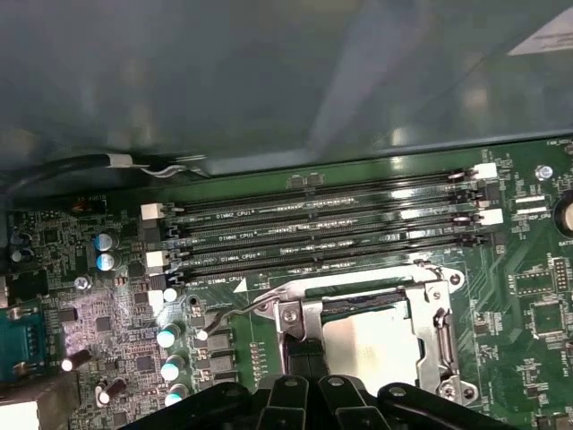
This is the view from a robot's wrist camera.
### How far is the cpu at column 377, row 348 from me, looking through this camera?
Estimated at 163 mm.

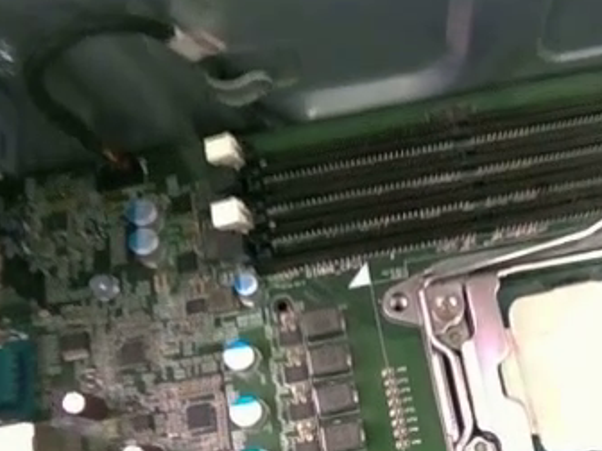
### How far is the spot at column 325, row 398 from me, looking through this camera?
Estimated at 185 mm.

